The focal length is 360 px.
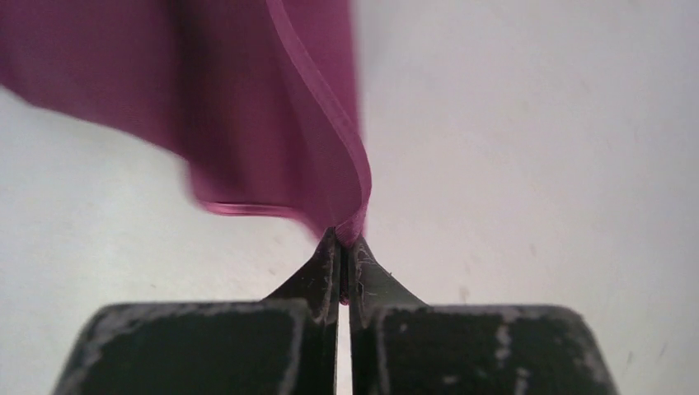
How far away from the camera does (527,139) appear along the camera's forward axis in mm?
269

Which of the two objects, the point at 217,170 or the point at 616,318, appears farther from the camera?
the point at 616,318

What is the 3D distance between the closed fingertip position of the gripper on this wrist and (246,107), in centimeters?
9.1

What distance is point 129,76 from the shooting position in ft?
0.561

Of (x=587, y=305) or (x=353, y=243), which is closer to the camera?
(x=353, y=243)

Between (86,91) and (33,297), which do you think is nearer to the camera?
(86,91)

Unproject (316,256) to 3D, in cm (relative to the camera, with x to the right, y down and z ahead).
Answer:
(-1.1, 1.8, 11.3)

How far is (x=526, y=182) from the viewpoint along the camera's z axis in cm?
27.8

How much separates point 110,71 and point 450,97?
19.8cm

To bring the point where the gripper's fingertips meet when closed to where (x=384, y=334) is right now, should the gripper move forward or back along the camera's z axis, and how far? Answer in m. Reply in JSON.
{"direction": "back", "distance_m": 0.116}

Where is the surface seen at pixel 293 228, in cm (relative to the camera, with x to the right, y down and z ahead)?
(-3.8, 1.9, 23.2)

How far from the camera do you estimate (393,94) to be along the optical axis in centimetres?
23.1

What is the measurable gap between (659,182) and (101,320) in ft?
1.381

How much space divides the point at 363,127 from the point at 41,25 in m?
0.168

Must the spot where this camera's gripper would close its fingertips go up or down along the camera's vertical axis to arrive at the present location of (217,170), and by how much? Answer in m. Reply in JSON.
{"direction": "up", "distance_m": 0.033}

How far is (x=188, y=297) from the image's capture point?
0.731 ft

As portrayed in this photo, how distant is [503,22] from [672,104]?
188 millimetres

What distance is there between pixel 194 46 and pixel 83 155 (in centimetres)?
8.5

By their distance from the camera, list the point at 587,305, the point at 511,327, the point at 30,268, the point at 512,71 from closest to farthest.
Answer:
the point at 511,327 → the point at 30,268 → the point at 512,71 → the point at 587,305

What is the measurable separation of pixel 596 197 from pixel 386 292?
0.983ft

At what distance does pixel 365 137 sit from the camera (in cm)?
23.2

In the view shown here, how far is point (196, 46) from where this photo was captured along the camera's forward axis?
178 millimetres

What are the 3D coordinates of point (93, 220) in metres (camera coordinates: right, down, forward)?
(-0.145, 0.012, 0.198)

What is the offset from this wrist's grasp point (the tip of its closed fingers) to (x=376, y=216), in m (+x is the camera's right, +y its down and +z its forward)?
(0.019, -0.006, 0.097)

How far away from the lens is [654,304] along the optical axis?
0.360 meters

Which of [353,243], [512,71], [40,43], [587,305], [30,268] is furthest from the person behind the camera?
[587,305]

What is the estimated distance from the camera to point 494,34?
0.242 meters
